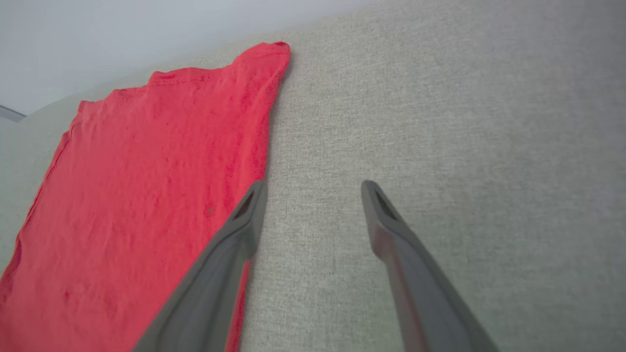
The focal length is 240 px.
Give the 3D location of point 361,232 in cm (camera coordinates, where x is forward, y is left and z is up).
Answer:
(15.0, -3.2, -3.7)

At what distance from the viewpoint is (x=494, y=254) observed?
12.7 cm

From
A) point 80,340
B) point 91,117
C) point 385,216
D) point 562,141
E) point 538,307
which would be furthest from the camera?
point 91,117

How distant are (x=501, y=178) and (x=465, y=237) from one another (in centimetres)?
4.3

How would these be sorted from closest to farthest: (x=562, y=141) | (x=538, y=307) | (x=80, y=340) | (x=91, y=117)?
1. (x=538, y=307)
2. (x=562, y=141)
3. (x=80, y=340)
4. (x=91, y=117)

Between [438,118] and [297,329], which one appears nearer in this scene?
[297,329]

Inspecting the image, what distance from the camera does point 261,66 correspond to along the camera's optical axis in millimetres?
233

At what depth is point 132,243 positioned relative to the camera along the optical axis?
7.98 inches

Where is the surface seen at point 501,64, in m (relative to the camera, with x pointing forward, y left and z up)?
(0.166, -0.137, 0.078)

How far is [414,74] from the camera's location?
0.597 feet

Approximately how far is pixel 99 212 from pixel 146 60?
0.441m

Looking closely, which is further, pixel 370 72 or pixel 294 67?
pixel 294 67

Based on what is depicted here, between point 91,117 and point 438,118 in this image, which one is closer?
point 438,118

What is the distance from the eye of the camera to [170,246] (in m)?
0.188

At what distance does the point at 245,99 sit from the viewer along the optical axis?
0.736ft

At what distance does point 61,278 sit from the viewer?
0.217 m

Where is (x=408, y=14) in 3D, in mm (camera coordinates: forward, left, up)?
(213, -89, 145)

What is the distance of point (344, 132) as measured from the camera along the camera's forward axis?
17.9 cm

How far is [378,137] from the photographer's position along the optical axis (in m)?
0.170

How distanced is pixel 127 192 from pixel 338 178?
0.207 metres

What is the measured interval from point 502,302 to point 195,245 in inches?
7.83

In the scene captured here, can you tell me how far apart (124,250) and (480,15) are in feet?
1.190

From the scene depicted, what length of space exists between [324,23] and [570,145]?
8.89 inches
